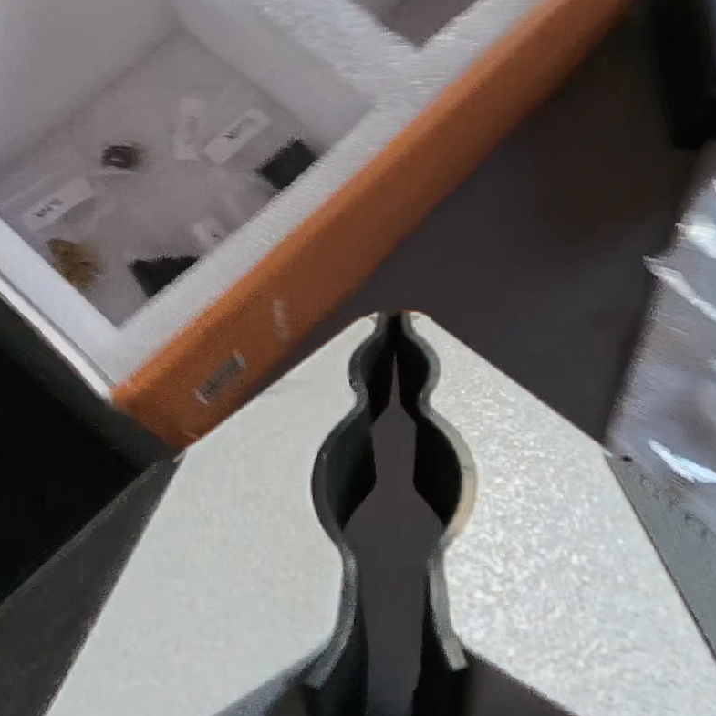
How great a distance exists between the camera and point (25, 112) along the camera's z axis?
12.00 inches

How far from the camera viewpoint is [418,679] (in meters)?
0.26

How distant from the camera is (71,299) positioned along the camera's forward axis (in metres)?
0.23

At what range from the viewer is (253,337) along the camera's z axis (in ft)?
0.80

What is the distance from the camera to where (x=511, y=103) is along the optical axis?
28.7cm

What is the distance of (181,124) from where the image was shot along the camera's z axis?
1.040ft
